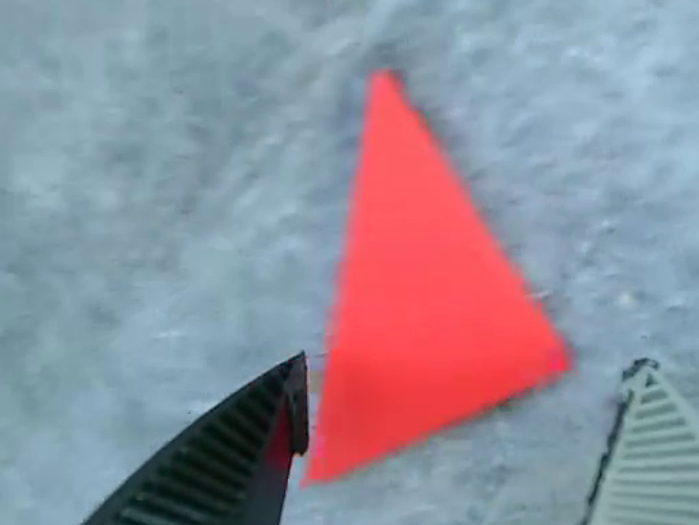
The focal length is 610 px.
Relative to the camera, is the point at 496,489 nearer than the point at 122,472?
Yes

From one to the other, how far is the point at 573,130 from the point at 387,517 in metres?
0.100

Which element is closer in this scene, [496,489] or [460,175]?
[460,175]

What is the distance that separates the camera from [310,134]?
0.119 metres

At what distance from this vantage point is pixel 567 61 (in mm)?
107

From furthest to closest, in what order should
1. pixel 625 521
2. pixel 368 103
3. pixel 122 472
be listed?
1. pixel 122 472
2. pixel 368 103
3. pixel 625 521

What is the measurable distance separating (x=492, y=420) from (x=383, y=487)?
0.033 metres

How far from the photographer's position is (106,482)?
16.5cm

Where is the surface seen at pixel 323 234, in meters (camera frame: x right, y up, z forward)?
(-0.005, 0.006, 0.126)

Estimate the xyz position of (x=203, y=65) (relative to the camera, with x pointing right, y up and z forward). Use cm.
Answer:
(-2.8, 3.7, 11.8)

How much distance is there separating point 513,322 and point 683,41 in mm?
58

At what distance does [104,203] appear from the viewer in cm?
13.3

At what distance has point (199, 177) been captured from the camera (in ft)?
0.414

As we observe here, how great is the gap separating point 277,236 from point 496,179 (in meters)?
0.045

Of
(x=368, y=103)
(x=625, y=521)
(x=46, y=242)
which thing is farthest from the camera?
(x=46, y=242)

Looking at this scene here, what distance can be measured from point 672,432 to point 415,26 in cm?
8.0

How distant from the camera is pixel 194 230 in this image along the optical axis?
0.131m

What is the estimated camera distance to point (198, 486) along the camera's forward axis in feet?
0.300

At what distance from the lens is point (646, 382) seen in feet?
0.362

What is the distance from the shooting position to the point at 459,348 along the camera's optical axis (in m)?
0.129

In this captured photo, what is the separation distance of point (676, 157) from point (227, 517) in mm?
96

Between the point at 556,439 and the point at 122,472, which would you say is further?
the point at 122,472

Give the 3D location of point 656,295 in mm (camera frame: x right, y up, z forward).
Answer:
(59, -6, 119)
